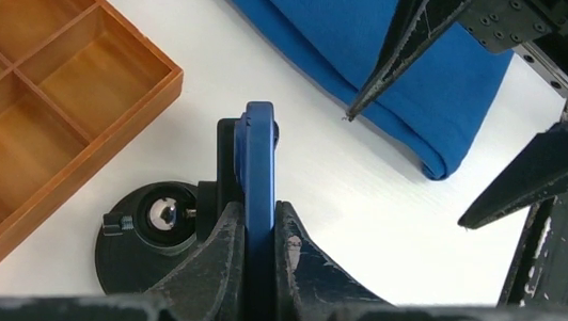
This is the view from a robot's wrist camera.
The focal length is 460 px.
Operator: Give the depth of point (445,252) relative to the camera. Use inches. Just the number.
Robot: 17.0
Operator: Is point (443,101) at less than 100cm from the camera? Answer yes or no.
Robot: Yes
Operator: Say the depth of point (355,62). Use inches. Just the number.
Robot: 17.1
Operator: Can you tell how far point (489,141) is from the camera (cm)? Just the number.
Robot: 47.8
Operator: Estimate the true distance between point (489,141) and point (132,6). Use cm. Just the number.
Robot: 37.5
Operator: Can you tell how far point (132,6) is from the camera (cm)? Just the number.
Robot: 41.8
